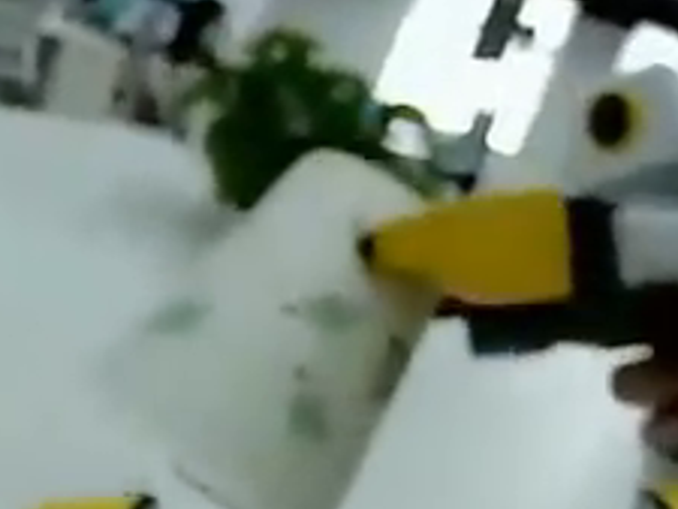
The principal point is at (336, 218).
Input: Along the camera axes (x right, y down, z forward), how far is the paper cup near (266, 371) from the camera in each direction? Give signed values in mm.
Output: [-24, 29, 127]
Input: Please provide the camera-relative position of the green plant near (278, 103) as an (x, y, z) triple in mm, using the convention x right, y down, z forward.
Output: [-127, -149, 760]
